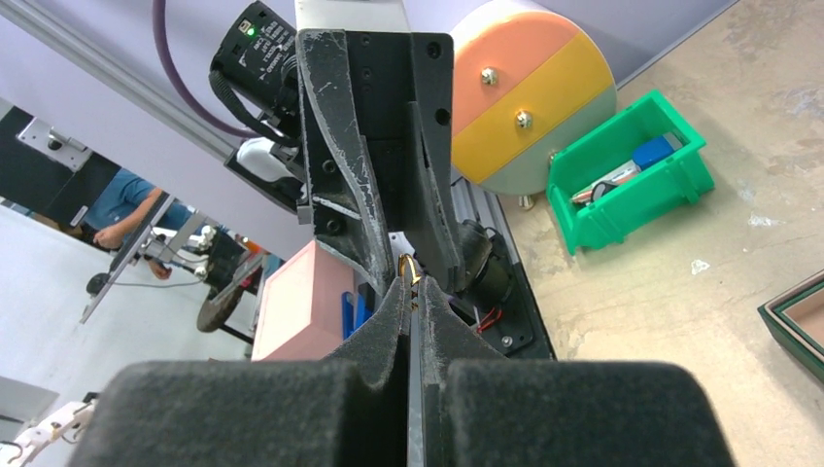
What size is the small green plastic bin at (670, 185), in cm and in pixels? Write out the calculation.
Real size ≈ 17.9 cm
Edge pixels: (554, 210), (697, 134)
Size in pixels = √((697 − 554)² + (210 − 134)²) = 162 px
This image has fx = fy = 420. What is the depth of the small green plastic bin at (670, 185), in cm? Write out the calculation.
Distance from the camera = focal length × real size / size in pixels = 420 × 17.9 / 162 = 46.4 cm
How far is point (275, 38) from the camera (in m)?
0.255
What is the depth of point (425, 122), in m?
0.189
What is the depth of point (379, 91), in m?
0.203
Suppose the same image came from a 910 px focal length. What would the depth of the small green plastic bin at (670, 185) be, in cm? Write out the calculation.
Distance from the camera = focal length × real size / size in pixels = 910 × 17.9 / 162 = 100.5 cm
